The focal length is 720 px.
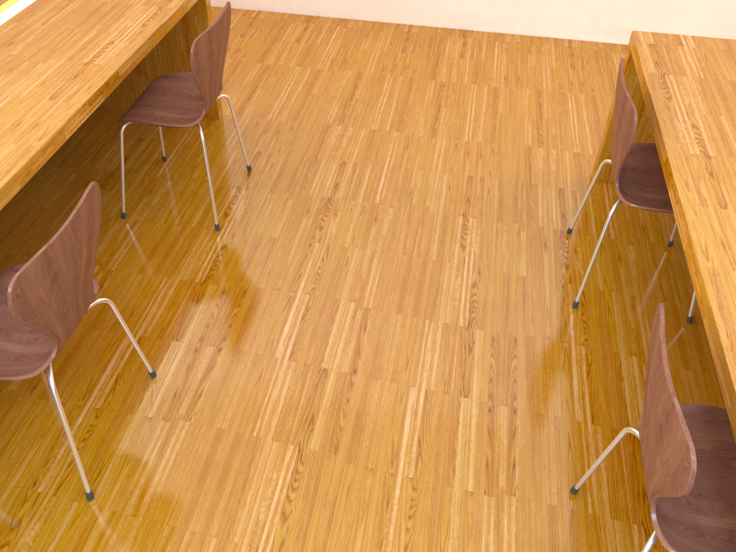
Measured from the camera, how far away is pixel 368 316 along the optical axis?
2303 mm

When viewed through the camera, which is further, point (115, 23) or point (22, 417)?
point (115, 23)

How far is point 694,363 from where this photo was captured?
2196 millimetres

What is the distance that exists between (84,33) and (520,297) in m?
1.71

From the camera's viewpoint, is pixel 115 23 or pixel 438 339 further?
pixel 115 23

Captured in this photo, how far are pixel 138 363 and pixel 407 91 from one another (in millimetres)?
1998

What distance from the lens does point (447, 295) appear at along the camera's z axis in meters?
2.39

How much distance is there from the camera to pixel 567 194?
2871 mm

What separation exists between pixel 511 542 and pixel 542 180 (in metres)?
1.64

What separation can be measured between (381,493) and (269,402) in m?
0.42

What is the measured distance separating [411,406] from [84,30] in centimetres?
167

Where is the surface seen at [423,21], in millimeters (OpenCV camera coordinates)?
(313, -1444, 4122)

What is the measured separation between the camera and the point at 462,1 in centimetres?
402

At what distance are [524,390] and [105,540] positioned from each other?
1187 millimetres

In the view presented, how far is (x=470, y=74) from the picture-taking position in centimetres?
367

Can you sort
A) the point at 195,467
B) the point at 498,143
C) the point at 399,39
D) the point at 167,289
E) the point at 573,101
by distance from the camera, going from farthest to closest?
the point at 399,39, the point at 573,101, the point at 498,143, the point at 167,289, the point at 195,467

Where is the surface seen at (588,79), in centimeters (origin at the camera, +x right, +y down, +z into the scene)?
(111, -99, 367)

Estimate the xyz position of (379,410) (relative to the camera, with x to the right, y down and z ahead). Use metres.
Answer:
(0.03, 0.38, 2.02)

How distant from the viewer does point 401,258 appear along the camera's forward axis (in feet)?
8.30

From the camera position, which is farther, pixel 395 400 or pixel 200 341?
pixel 200 341

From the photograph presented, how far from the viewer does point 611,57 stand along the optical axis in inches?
153

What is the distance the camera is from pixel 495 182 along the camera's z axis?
115 inches

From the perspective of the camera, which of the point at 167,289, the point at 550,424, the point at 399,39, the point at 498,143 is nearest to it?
the point at 550,424
